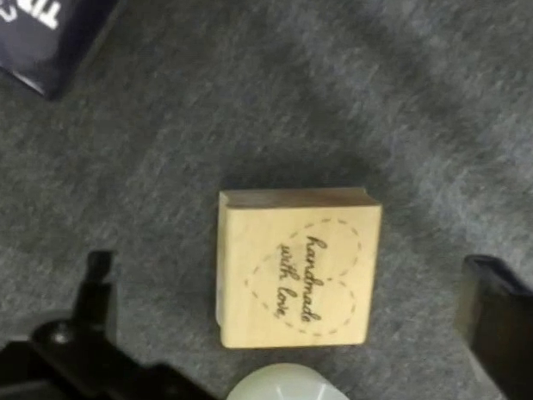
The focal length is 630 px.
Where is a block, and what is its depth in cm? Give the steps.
Position in the image: (299, 272)
Edge pixels: (216, 268), (376, 268)
Span in pixels = 376 - 216 = 160 px
Physical span: about 5.1 cm
Distance = focal length * physical span / span in pixels = 630 * 5.1 / 160 = 20.1 cm
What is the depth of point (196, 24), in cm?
19.8
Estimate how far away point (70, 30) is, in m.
0.144
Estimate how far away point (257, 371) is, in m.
0.240
